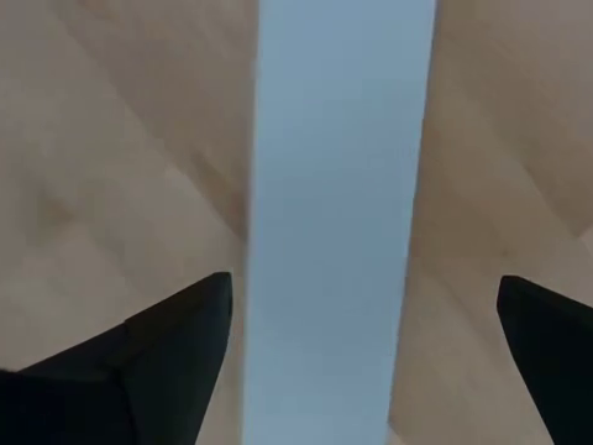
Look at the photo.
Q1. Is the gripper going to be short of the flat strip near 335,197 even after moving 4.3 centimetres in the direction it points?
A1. Nope.

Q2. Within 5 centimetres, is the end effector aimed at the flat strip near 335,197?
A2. Yep.

